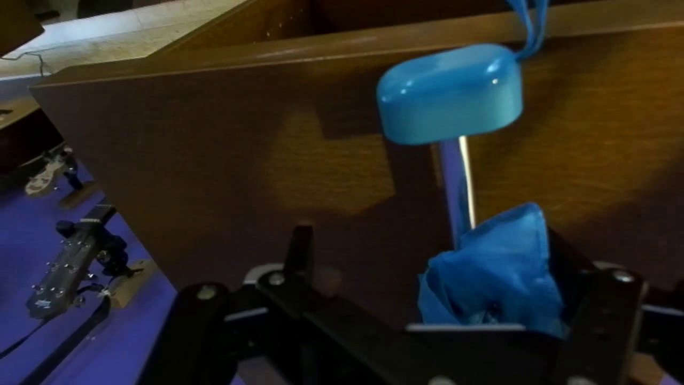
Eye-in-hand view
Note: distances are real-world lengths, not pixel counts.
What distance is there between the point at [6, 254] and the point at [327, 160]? 102 cm or so.
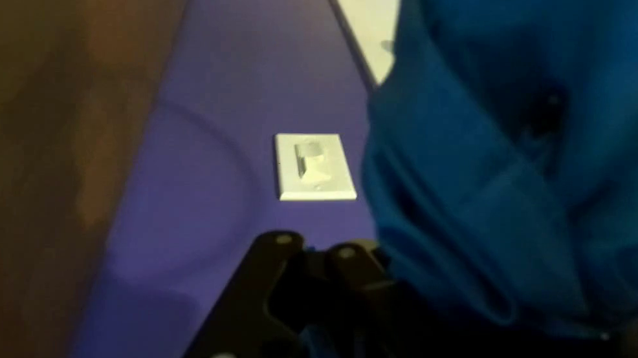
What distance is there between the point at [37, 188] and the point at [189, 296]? 15 cm or so.
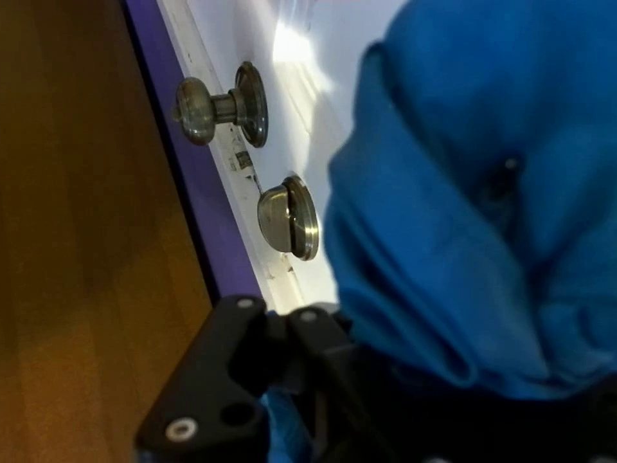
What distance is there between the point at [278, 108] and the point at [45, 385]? 53 cm or so.
